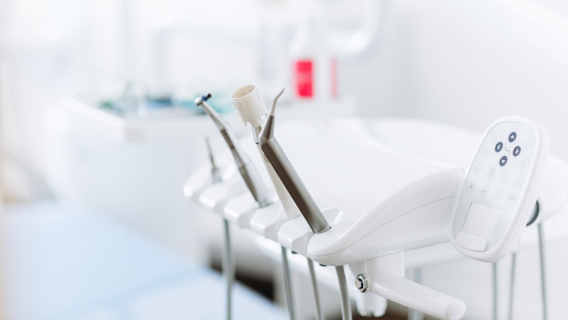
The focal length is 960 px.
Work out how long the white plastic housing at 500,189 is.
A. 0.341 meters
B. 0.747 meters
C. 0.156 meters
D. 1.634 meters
C
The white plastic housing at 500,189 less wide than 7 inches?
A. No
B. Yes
B
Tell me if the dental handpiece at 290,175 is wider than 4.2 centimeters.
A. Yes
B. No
B
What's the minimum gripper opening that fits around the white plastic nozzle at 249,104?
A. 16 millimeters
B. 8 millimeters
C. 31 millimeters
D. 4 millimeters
C
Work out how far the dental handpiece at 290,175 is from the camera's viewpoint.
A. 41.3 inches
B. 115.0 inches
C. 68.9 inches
A
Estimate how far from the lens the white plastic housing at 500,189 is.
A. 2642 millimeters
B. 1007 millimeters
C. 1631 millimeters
B
